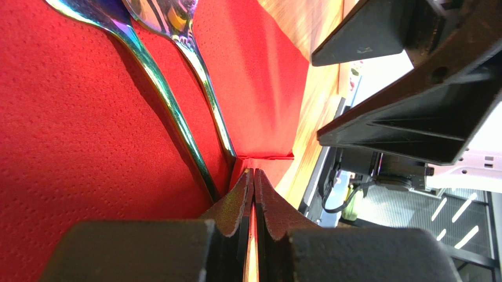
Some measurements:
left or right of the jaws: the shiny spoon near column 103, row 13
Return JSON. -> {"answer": "left"}
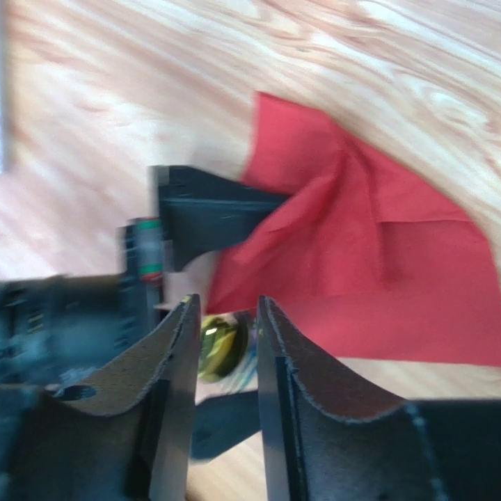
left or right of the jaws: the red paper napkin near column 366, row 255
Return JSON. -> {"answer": "right"}
